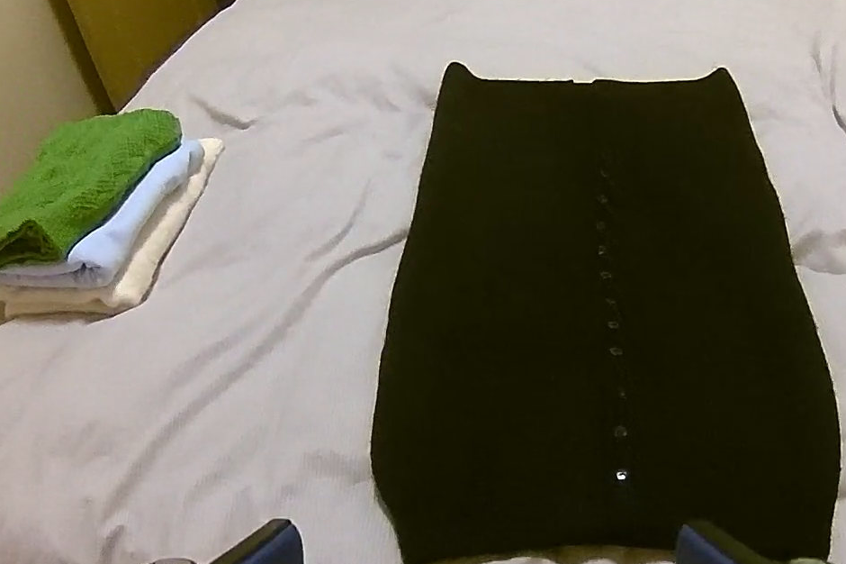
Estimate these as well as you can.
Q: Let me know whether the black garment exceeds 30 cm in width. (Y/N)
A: Y
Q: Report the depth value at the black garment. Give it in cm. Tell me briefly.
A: Roughly 58.3 cm.
